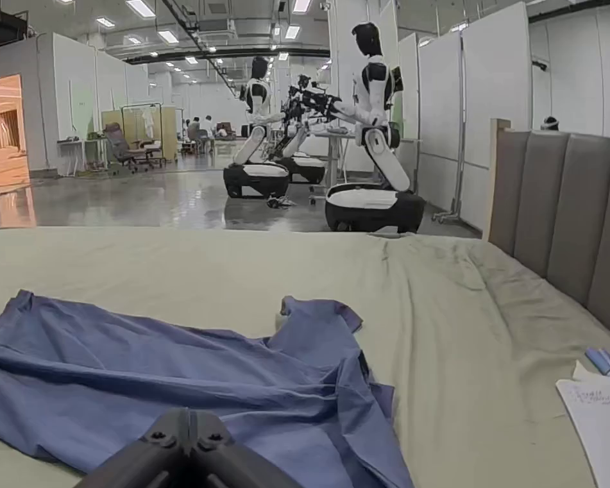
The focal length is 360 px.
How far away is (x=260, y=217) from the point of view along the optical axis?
10.744ft

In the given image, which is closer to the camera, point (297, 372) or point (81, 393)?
point (81, 393)

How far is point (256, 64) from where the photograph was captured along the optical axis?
3.79 meters

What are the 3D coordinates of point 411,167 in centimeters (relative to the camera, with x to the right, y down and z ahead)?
(136.5, -93.3, 449.9)

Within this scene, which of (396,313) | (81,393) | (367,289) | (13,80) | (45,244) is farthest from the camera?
(13,80)

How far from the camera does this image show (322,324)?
519mm

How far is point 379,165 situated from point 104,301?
2.37m

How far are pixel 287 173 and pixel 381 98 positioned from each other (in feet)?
6.04

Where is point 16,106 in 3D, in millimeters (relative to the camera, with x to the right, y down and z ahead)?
(-5904, -3178, 5740)

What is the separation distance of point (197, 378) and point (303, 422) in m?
0.14

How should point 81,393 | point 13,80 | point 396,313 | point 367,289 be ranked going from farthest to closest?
point 13,80 → point 367,289 → point 396,313 → point 81,393

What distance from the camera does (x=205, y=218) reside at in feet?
10.57

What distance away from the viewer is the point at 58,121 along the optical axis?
5863 millimetres

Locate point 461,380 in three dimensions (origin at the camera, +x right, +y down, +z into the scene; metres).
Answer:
(0.216, 0.169, 0.444)

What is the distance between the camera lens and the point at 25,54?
5286 mm

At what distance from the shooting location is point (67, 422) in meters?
0.27

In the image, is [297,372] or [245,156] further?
[245,156]

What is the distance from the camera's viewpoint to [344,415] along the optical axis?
1.102ft

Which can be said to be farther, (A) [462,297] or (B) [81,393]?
(A) [462,297]

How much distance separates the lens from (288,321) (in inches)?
19.88

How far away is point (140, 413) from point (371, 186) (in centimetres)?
264.2

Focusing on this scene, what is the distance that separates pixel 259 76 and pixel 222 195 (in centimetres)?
150.1

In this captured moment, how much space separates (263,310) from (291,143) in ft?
15.96
